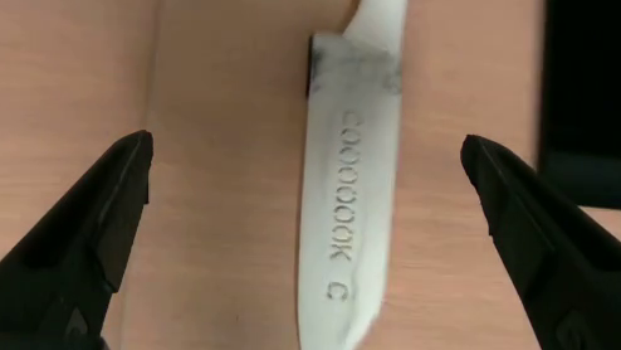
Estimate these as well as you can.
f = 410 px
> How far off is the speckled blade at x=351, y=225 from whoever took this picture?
approximately 7.7 inches
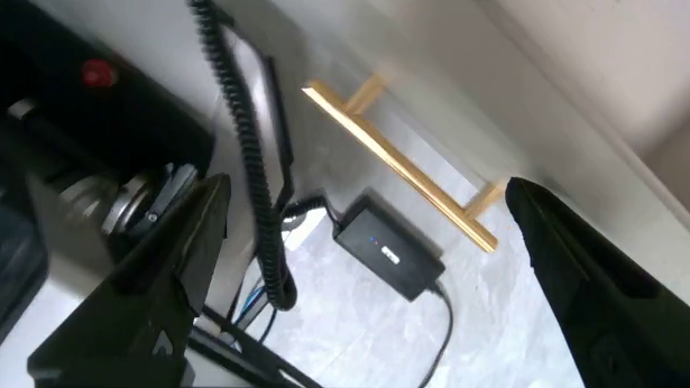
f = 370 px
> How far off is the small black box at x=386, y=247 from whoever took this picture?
approximately 26.9 inches
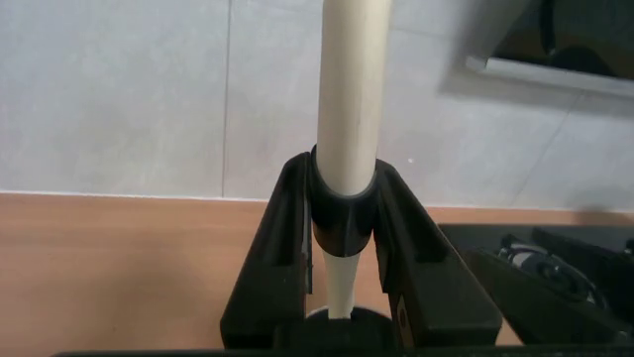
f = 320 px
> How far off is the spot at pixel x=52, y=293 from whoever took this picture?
approximately 17.7 inches
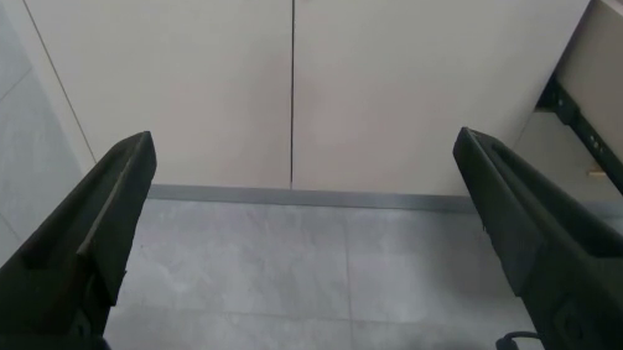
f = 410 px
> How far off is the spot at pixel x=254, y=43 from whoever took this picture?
approximately 24.8 inches
